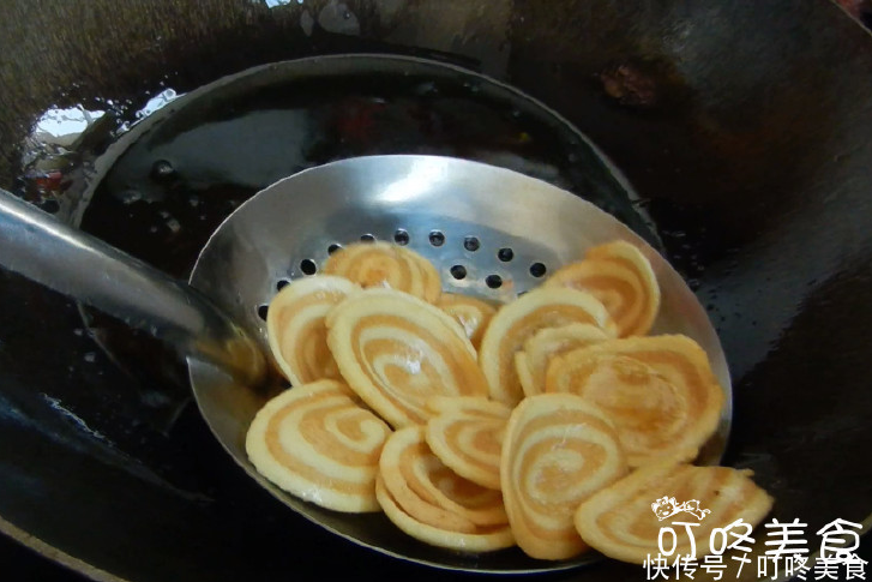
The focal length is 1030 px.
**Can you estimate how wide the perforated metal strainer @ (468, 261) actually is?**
207 millimetres

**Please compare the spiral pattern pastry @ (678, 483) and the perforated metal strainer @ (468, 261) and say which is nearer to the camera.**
the spiral pattern pastry

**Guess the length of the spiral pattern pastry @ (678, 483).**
64 millimetres

